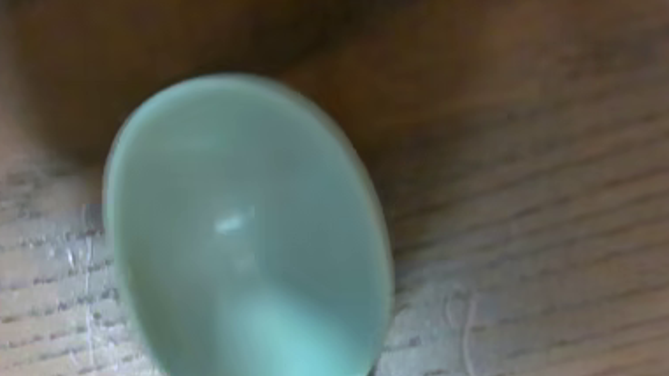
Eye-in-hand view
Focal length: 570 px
Operator: Figure out whether the spot at pixel (557, 322) or the spot at pixel (350, 72) is nearer the camera.
Robot: spot at pixel (350, 72)
Operator: Distance of the spot at pixel (559, 274) relative to the spot at pixel (369, 241)? Answer in centimeters.
Robot: 2.9
Operator: Estimate the distance between the camera and the spot at pixel (559, 274). Answer in centimeters.
Robot: 8.0
